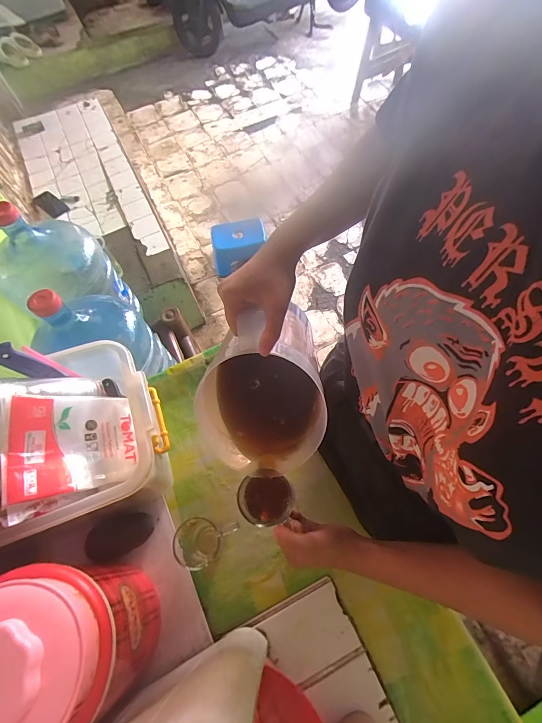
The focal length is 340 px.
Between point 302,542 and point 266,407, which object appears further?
point 266,407

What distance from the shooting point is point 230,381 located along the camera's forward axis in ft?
1.521

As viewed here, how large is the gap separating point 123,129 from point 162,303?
5.638ft

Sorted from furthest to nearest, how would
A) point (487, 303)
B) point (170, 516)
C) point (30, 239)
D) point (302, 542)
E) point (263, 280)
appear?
point (30, 239) → point (170, 516) → point (302, 542) → point (263, 280) → point (487, 303)

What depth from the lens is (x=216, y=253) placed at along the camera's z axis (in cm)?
161.9

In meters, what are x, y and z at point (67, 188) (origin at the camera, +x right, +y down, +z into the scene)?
(-0.881, -0.751, 1.569)

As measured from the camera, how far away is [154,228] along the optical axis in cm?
140.1

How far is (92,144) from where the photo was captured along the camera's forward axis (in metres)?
1.670

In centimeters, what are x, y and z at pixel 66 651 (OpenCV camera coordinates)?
(-18.9, 27.1, 32.2)

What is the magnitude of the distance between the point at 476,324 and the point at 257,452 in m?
0.330

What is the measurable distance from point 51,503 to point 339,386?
38.8 cm

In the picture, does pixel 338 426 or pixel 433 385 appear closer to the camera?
pixel 433 385

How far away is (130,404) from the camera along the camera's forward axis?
0.539m

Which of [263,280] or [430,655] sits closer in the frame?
[263,280]

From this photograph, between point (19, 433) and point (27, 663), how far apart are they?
241 millimetres

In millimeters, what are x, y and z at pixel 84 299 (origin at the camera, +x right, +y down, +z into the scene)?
(-437, -144, 844)

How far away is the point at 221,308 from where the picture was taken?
1.594 m

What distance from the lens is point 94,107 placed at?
71.98 inches

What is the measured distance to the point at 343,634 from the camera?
1.637 ft

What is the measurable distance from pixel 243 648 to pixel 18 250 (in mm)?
937

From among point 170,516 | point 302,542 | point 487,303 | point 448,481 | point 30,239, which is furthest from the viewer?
point 30,239

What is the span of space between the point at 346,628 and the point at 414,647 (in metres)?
0.103

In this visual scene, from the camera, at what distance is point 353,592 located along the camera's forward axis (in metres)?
0.526
